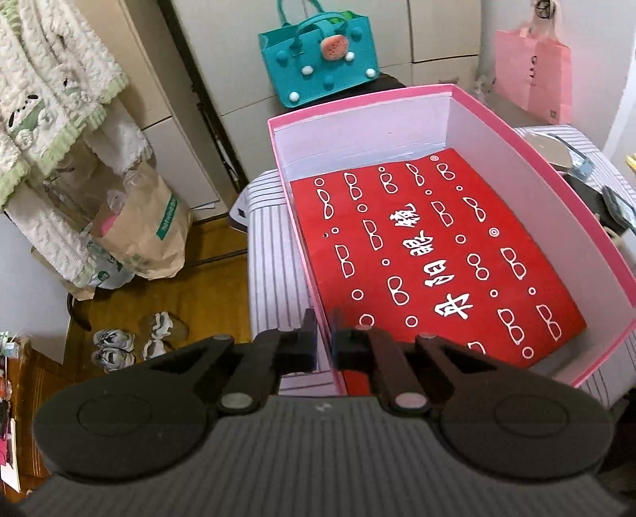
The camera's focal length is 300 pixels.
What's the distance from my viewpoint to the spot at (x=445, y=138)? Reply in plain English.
Measured from the camera, the spot at (x=445, y=138) is 0.309 metres away.
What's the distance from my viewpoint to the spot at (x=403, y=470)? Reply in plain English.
Measured from the camera, the spot at (x=403, y=470) is 0.039 metres away.
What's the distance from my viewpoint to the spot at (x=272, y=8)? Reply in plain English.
Measured from the camera, the spot at (x=272, y=8) is 0.638 metres away.
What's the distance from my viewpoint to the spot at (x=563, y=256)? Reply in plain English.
Measured from the camera, the spot at (x=563, y=256) is 0.184 metres away.
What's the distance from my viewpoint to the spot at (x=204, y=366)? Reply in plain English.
Measured from the camera, the spot at (x=204, y=366) is 0.070 metres away.
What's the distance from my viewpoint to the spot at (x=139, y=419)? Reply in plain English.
Measured from the camera, the spot at (x=139, y=419) is 0.046 metres away.
